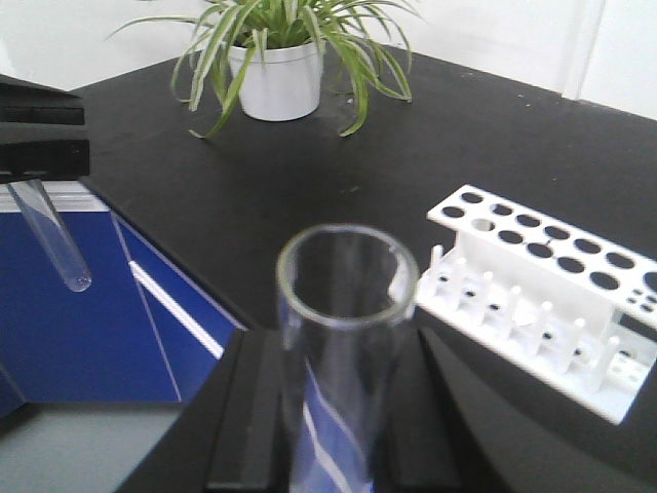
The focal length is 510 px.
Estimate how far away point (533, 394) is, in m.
0.45
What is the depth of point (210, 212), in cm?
67.5
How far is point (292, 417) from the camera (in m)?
0.09
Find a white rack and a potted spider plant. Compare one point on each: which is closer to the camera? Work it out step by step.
White rack: pixel (530, 285), depth ≈ 47.2 cm
Potted spider plant: pixel (259, 50), depth ≈ 71.0 cm
Comparison: 47.2 < 71.0
Closer to the camera: white rack
